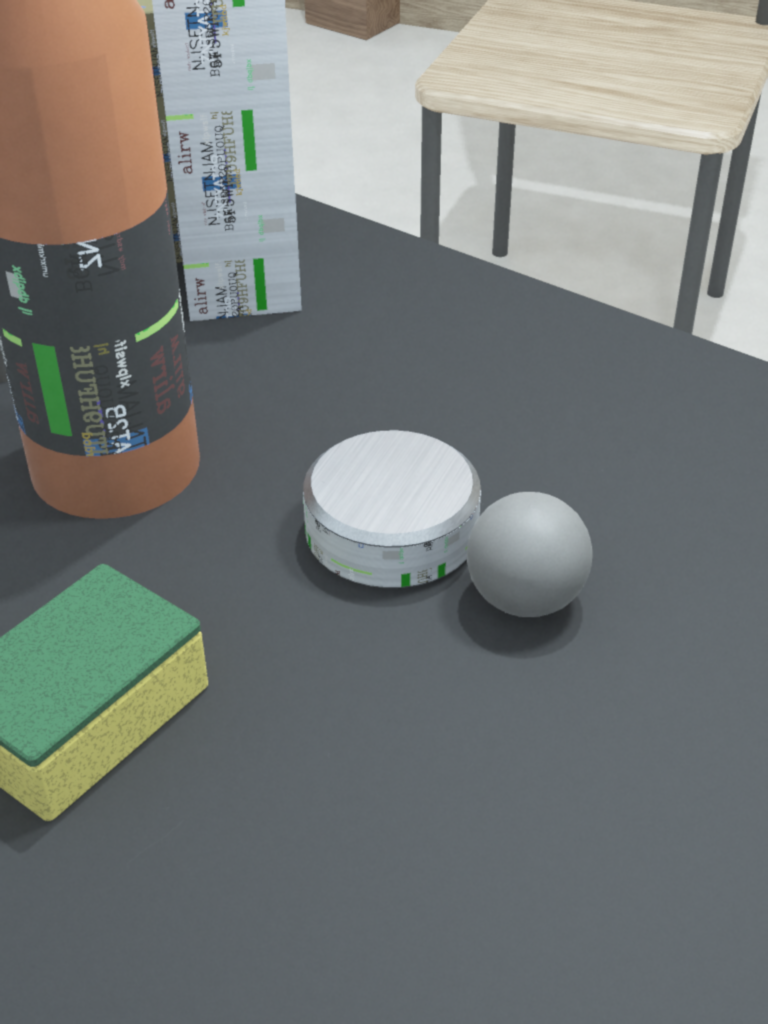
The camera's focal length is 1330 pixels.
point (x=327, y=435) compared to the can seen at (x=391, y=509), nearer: the can seen at (x=391, y=509)
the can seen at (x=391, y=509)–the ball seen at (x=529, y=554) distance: 76 millimeters
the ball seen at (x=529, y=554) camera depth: 576 millimeters
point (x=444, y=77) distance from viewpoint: 1800 millimeters
